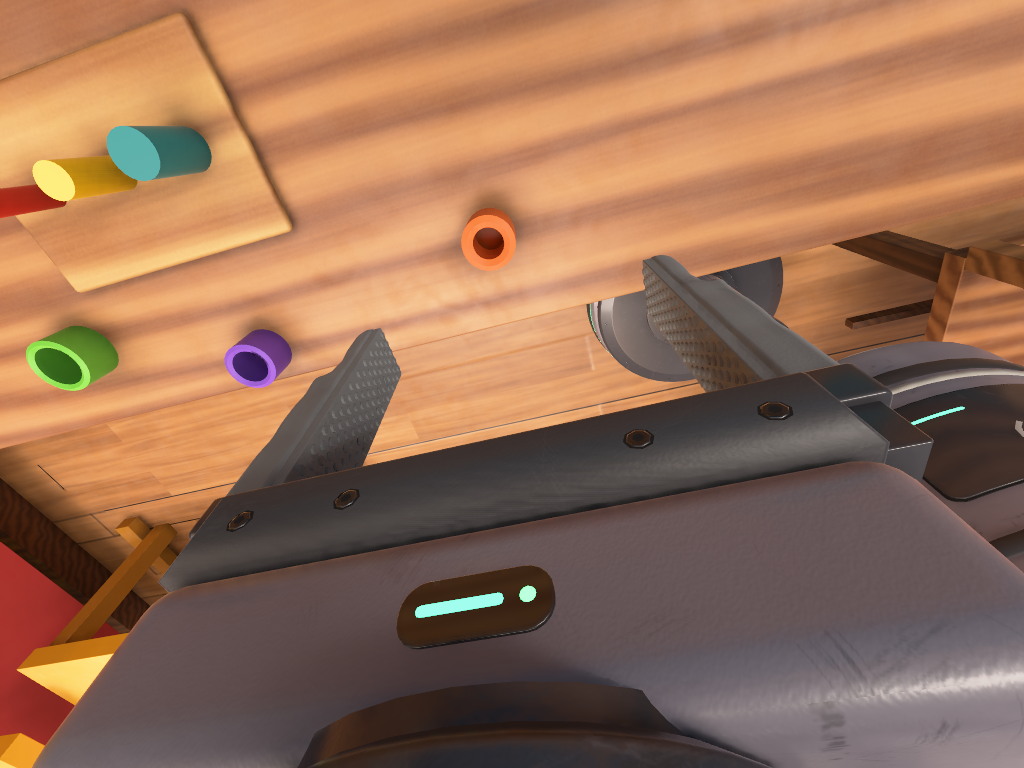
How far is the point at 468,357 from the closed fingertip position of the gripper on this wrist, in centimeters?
116.0

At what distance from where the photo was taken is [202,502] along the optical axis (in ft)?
5.419

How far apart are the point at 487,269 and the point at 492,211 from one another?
0.131 ft

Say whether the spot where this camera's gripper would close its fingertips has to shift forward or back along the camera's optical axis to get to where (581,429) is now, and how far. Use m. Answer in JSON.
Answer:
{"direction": "back", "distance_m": 0.110}

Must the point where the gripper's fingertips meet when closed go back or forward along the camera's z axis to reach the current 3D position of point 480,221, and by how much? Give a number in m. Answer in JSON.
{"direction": "forward", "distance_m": 0.107}

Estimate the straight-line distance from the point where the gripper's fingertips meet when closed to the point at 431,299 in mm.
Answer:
186

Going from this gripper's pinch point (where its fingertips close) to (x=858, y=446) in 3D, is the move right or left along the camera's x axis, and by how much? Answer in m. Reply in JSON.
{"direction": "right", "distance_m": 0.045}

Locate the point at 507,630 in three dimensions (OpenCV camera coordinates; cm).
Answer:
(0.0, 2.7, 4.6)

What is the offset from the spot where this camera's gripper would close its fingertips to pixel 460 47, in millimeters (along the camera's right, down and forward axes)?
(-33, -183, 85)

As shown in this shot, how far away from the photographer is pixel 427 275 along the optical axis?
1.122 ft

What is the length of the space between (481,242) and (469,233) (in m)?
0.034

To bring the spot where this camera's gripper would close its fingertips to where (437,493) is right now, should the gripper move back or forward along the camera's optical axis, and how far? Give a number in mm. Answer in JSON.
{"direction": "back", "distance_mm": 114}

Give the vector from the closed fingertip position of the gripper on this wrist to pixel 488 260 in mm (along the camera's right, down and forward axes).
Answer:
(-17, -61, 122)

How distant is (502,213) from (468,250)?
0.039 m

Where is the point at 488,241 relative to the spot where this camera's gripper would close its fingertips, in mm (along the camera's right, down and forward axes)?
(-19, -81, 143)

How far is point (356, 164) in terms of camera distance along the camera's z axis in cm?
30.2

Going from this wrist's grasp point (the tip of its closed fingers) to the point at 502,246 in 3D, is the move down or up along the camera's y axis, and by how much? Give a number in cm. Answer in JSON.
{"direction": "up", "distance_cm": 7.4}

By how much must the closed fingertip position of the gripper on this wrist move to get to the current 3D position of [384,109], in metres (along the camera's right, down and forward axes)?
(-0.085, -0.155, 0.101)

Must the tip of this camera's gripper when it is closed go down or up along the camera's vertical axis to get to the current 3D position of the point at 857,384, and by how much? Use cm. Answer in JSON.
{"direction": "down", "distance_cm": 2.7}

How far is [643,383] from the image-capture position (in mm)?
1385
